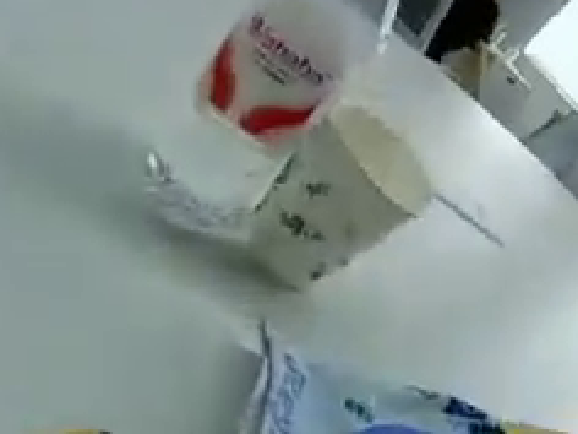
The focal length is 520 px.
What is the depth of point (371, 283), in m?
0.320
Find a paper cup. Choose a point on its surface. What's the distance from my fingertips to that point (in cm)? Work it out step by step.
Where the fingertips would meet: pixel (289, 408), depth ≈ 12.4 cm
Paper cup: pixel (351, 182), depth ≈ 21.8 cm
Forward = object depth − fingertip depth = 21.8 − 12.4 = 9.4 cm
Right of the fingertips ≈ 2.4 cm
Down from the fingertips ≈ -6.2 cm
Straight-line distance = √(forward² + right² + down²) = √(9.4² + 2.4² + (-6.2)²) = 11.5 cm
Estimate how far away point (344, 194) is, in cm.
22.2
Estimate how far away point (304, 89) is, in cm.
19.7
